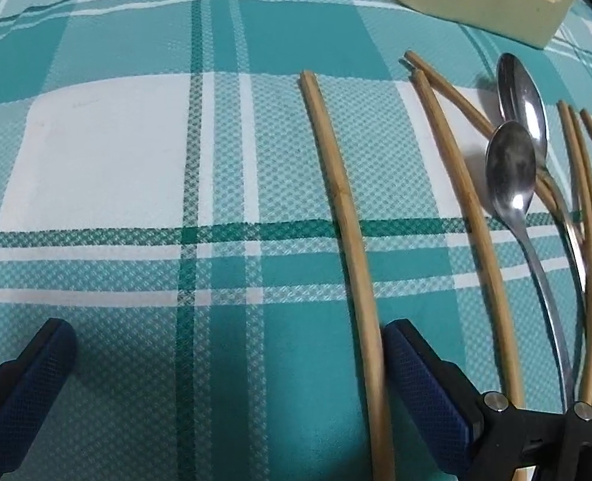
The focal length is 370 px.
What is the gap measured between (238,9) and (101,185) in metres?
0.127

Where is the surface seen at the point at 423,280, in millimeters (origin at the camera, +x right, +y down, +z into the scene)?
(46, 15, 127)

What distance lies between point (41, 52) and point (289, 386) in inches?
8.00

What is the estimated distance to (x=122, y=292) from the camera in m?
0.108

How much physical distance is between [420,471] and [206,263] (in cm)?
10.3

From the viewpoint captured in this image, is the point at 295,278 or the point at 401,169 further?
the point at 401,169

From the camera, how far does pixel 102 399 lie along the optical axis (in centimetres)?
9.4

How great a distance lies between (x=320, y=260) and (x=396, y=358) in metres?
0.041

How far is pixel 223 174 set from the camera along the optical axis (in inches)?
5.14

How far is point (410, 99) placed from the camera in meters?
0.162

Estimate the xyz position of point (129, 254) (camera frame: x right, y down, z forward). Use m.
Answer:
(-0.055, 0.005, 0.113)

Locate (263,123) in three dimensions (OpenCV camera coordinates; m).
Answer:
(-0.012, -0.047, 0.142)

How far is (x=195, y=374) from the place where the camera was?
0.103 m

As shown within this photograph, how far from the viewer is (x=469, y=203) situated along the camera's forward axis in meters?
0.140

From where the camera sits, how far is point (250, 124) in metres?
0.141

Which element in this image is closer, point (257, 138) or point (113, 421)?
point (113, 421)

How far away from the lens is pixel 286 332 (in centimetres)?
11.2

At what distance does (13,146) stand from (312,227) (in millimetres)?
132

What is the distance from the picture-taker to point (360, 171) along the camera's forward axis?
5.52 inches

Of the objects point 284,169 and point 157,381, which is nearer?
point 157,381

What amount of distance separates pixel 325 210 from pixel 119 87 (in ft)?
0.347
